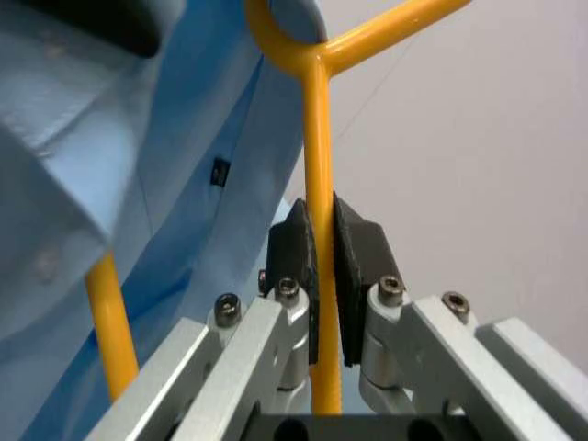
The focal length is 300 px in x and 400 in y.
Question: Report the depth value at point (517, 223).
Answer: 55.9 centimeters from the camera.

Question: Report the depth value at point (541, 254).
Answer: 55.0 centimeters from the camera.

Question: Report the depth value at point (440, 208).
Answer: 59.5 centimeters from the camera.

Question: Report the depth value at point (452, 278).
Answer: 59.4 centimeters from the camera.

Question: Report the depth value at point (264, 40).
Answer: 13.2 centimeters from the camera.

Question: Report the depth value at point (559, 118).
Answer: 53.3 centimeters from the camera.

